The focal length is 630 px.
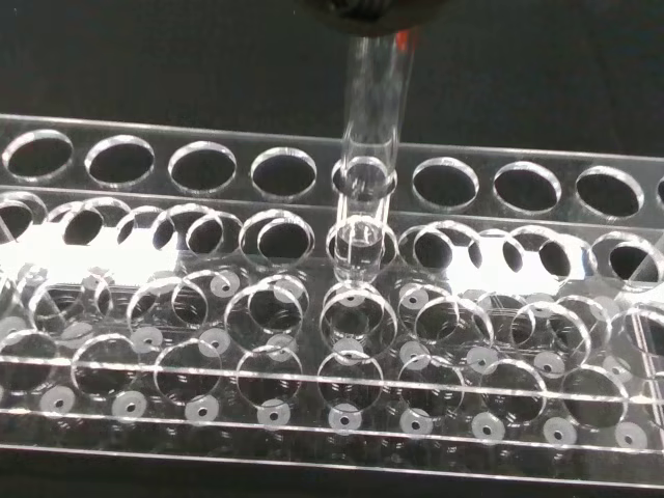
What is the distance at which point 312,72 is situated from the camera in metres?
0.31

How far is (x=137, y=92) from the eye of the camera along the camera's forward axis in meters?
0.30

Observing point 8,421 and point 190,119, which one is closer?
point 8,421

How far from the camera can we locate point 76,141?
0.19 metres

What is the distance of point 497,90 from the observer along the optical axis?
0.31 metres

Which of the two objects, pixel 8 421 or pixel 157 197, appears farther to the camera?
pixel 8 421

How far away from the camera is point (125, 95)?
297mm

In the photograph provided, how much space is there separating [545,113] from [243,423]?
0.659 feet

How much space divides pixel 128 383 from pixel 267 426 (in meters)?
0.05

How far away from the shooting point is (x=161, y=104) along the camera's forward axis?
29.5cm

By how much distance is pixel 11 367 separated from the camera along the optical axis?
0.704 ft

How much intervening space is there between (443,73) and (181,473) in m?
0.22

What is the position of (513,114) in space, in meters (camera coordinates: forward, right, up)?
(0.301, 0.084, 0.064)

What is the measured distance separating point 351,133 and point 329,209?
0.02 meters

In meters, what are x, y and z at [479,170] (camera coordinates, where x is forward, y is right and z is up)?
(0.188, 0.043, 0.024)

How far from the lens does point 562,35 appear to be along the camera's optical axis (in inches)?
13.15

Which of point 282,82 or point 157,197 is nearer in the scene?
point 157,197

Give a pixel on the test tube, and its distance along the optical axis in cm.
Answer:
(371, 115), 16.6 cm
